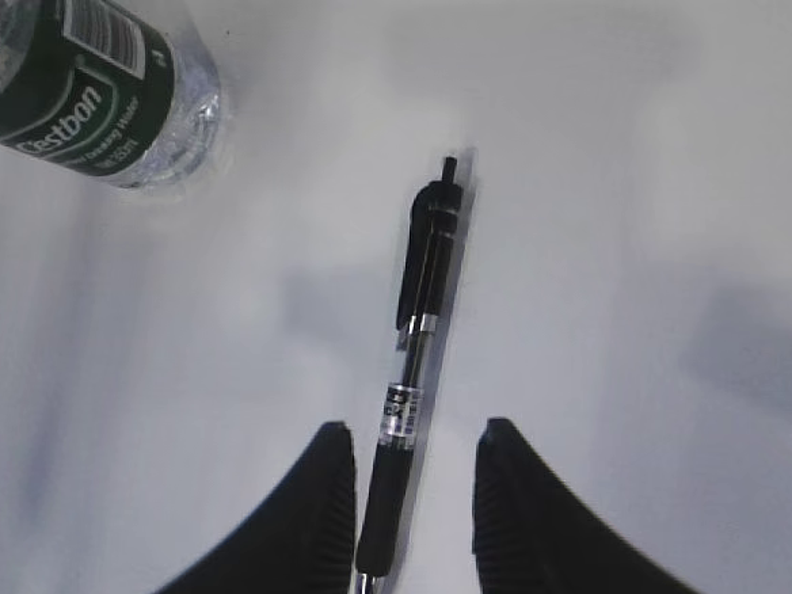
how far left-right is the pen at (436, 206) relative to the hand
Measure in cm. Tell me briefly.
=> 1.0 centimeters right or so.
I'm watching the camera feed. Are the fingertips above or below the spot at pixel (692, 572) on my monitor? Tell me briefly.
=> In the picture, the fingertips are above the spot at pixel (692, 572).
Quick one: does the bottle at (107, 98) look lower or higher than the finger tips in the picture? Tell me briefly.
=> In the picture, the bottle at (107, 98) appears higher than the finger tips.
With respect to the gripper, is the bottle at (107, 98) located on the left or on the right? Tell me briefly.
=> Easy: left.
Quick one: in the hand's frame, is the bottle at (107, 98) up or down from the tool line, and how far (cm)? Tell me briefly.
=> 4.3 centimeters up in the wrist view.
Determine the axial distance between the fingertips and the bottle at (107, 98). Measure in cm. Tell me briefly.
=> Approximately 12.5 centimeters.
